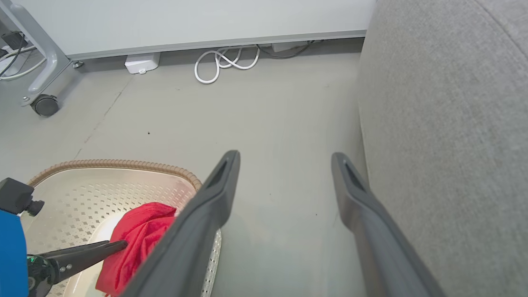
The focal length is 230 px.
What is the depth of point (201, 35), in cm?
63.9
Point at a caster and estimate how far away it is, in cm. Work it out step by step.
Pixel: (45, 106)
Edges: (37, 114), (54, 96)
Size in the image = √((54 − 37)² + (114 − 96)²) = 25 px
Actual size ≈ 6.7 cm
Depth = focal length × actual size / size in the image = 230 × 6.7 / 25 = 61.6 cm
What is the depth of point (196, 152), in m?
0.521
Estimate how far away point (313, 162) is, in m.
0.481
